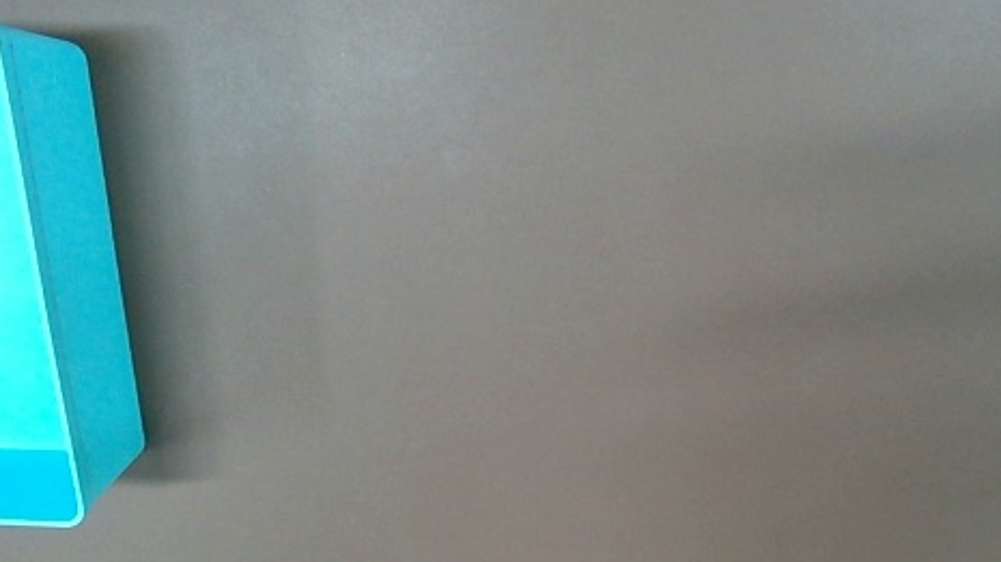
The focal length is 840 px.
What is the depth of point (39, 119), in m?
0.509
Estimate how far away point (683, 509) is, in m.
0.659
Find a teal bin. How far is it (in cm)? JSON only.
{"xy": [18, 410], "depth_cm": 64.3}
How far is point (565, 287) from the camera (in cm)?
60.7
